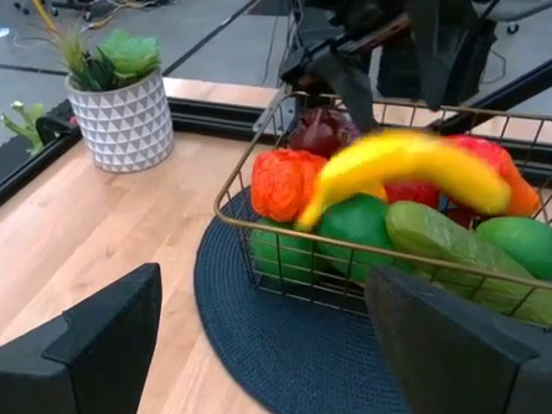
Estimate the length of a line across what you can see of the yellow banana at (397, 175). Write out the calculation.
Actual span ≈ 13.6 cm
Opposite edges: (315, 182), (491, 167)
Span in the image = √((491 - 315)² + (182 - 167)²) = 177 px
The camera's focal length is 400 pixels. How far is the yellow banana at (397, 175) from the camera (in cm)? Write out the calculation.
Depth = focal length × actual span / span in the image = 400 × 13.6 / 177 = 30.7 cm
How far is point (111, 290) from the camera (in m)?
0.087
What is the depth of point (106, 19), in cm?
399.4
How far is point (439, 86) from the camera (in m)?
0.271
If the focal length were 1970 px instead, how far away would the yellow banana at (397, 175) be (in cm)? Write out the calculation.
Depth = focal length × actual span / span in the image = 1970 × 13.6 / 177 = 151.4 cm
